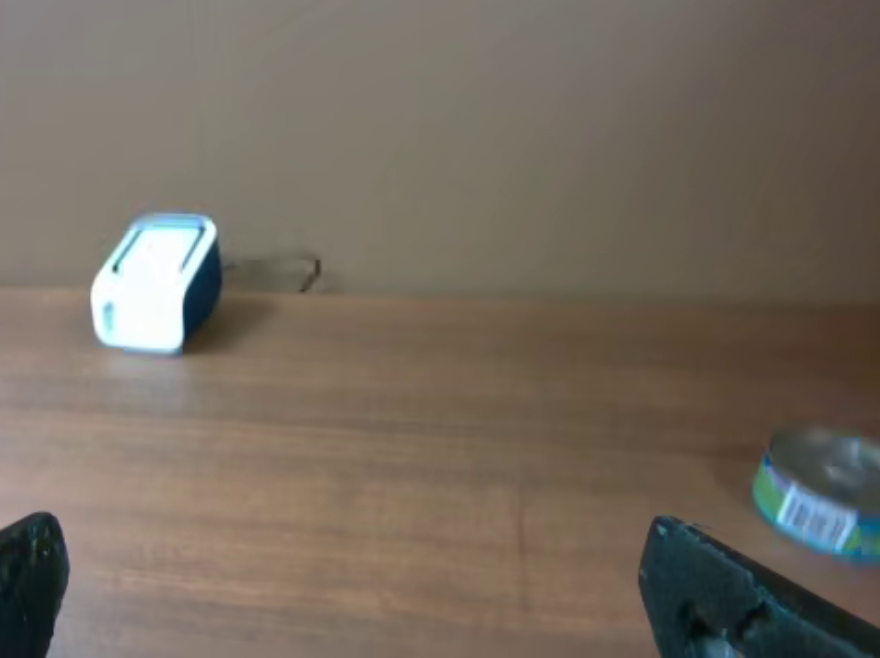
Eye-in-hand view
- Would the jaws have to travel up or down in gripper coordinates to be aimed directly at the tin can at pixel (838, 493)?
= down
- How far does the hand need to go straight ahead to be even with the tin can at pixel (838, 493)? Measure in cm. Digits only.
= 18.8
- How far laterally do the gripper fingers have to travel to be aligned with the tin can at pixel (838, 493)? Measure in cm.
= 26.5 right
